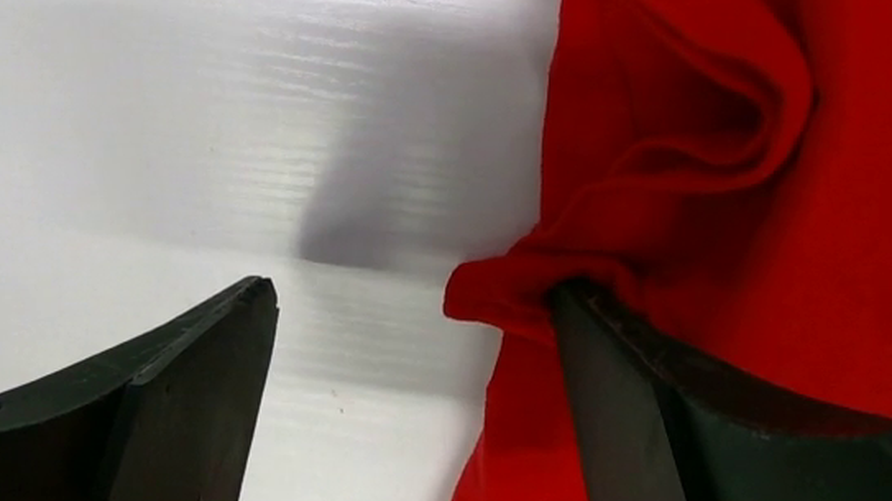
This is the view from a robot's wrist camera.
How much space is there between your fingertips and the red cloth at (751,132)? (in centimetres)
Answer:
7.8 cm from the fingertips.
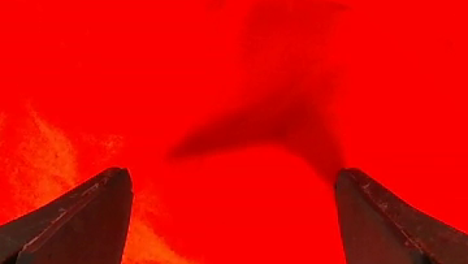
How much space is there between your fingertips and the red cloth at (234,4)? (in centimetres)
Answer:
5.0 cm from the fingertips.
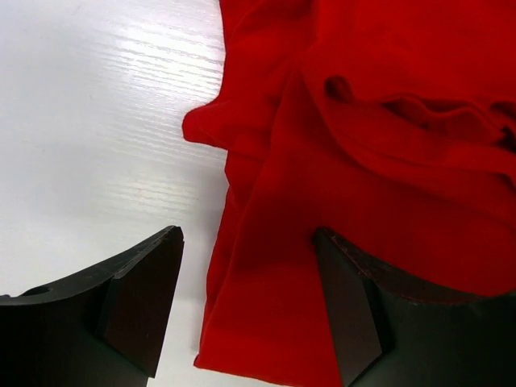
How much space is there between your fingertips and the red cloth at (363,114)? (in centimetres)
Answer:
7.4 cm from the fingertips.
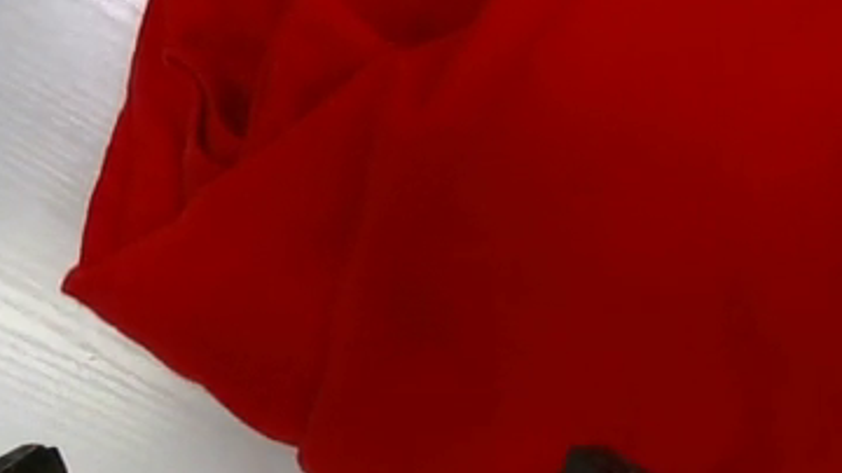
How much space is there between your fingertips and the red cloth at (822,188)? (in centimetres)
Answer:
11.7 cm from the fingertips.
